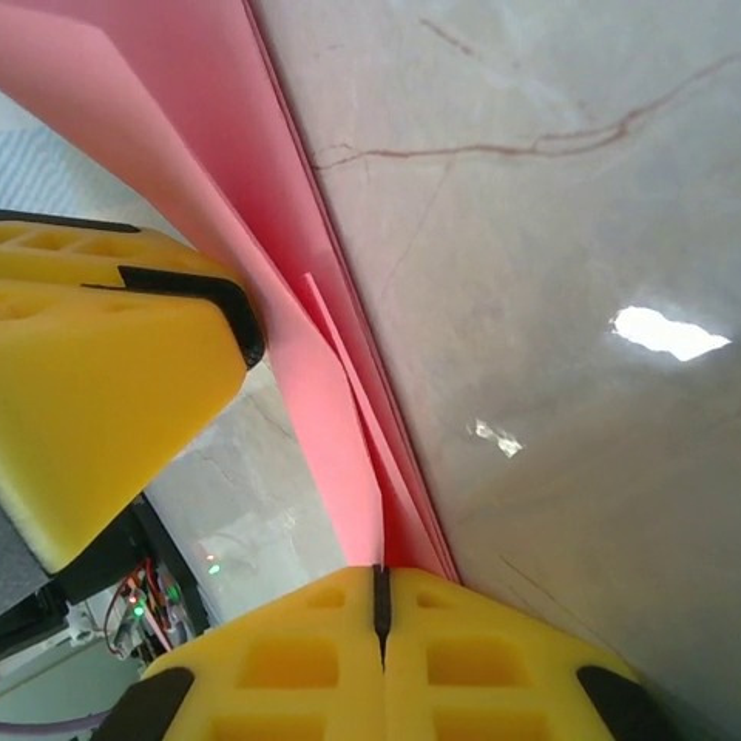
By how much should the gripper move forward to bring its tips level with the pink sheet at pixel (167, 93)?
0.9 inches
right shift needed to reach the pink sheet at pixel (167, 93)?
A) Yes B) No
B
Is the pink sheet at pixel (167, 93) higher or lower than the gripper's aim point in the wrist camera, and by what distance?
A) 2.8 inches down B) 2.8 inches up
B
